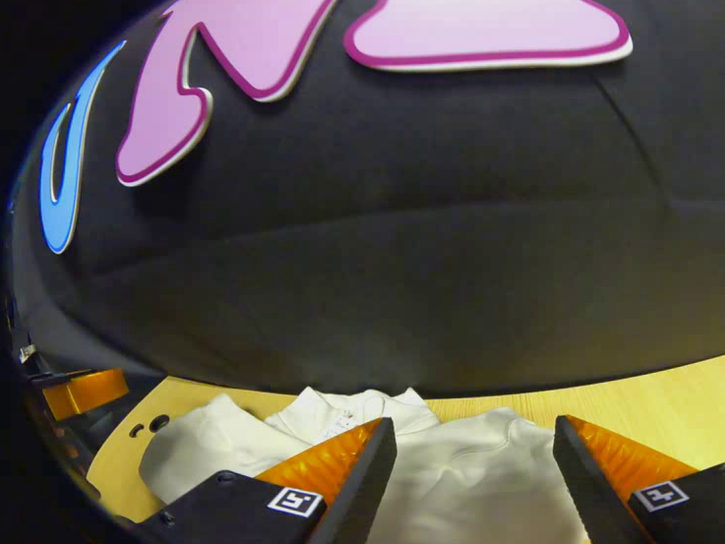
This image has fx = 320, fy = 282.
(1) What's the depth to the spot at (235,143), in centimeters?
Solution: 17.6
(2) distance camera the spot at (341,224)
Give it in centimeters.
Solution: 19.9
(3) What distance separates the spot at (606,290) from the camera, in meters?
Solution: 0.178
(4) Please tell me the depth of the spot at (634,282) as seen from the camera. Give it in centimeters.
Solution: 16.7
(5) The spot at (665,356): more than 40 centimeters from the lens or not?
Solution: no
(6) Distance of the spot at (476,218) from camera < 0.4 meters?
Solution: yes
